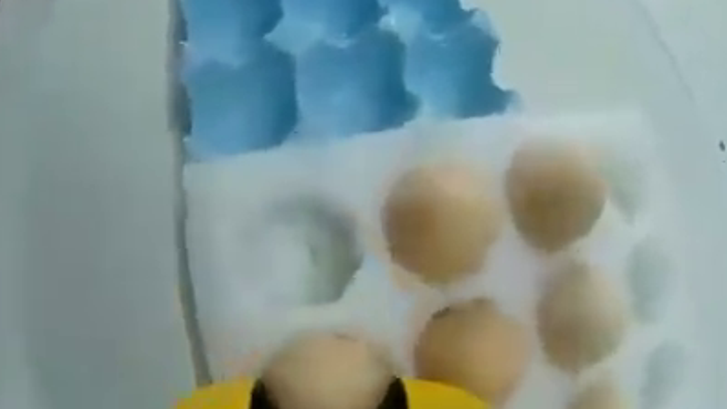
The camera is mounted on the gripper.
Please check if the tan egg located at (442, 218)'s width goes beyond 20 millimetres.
yes
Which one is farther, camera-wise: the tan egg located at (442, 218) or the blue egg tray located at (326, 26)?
the blue egg tray
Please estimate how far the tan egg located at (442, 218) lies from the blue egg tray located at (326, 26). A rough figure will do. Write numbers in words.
one hundred three millimetres
